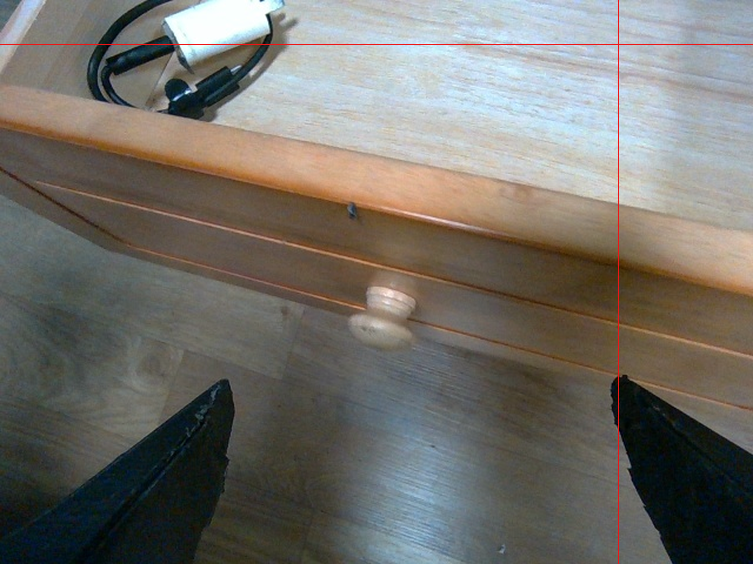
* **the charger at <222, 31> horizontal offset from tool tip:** left by 84 mm
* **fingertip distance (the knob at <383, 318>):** 58 mm
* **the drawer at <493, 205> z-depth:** 99 mm
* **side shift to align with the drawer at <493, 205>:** right by 17 mm
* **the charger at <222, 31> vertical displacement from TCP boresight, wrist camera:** up by 65 mm
